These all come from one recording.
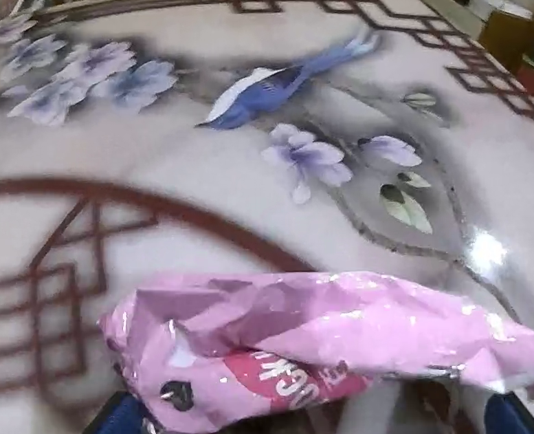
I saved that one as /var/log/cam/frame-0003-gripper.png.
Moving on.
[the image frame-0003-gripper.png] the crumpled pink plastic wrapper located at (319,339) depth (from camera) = 119 millimeters
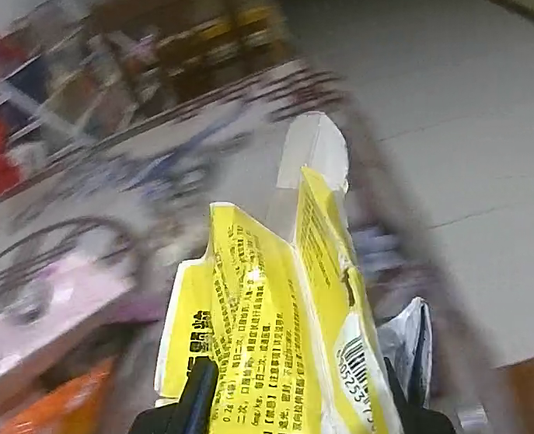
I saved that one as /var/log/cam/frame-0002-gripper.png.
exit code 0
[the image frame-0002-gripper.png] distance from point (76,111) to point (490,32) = 2277 millimeters
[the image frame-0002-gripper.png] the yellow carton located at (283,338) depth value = 110 millimeters
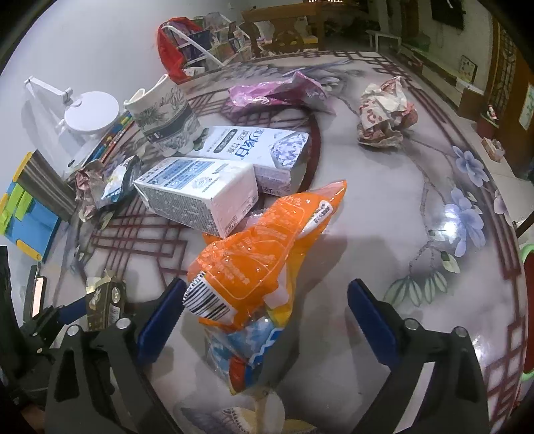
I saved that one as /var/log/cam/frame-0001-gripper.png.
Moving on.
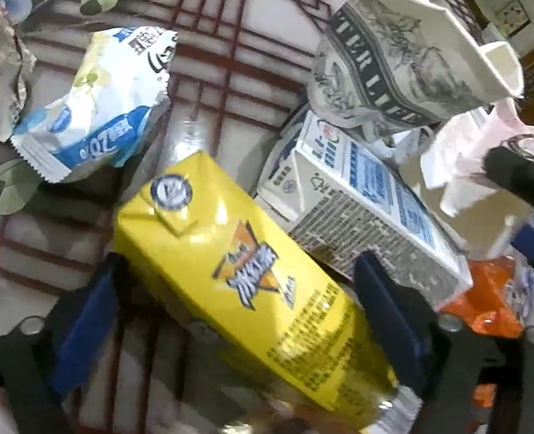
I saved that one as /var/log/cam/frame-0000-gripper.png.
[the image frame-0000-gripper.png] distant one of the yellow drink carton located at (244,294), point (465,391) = The yellow drink carton located at (244,294)
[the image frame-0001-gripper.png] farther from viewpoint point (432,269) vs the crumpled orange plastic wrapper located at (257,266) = Point (432,269)
